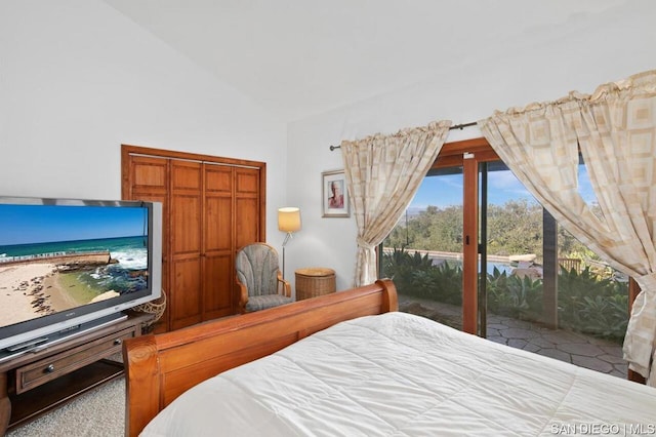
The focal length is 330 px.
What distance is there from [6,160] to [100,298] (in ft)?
4.19

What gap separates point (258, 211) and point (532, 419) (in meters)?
3.79

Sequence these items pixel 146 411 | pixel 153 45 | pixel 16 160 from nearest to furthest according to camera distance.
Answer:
pixel 146 411 → pixel 16 160 → pixel 153 45

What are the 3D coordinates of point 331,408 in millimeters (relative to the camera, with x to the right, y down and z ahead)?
(12, 635, 1105)

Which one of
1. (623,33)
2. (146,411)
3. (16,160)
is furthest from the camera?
(16,160)

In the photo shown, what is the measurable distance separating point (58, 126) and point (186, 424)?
2.87 m

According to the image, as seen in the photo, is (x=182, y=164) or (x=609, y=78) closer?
(x=609, y=78)

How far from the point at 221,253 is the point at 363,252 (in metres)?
1.77

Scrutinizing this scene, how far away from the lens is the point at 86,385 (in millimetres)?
2361

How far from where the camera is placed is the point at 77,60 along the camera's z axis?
2881mm

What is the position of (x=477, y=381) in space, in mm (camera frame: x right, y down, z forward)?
(589, 642, 1309)

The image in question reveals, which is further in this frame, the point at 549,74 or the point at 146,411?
the point at 549,74

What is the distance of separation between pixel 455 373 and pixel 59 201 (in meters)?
2.65

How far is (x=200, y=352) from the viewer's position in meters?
1.41

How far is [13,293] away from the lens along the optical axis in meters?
2.03

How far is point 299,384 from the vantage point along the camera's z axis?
4.10ft

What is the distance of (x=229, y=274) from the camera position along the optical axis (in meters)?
4.16

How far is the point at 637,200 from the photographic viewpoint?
81.5 inches

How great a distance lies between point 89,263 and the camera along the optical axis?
2449 millimetres

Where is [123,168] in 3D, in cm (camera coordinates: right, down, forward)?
(-198, -48, 321)

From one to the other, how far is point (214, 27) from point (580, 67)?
2993mm

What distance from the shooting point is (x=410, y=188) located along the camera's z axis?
3162 mm

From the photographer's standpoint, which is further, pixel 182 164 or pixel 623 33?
pixel 182 164
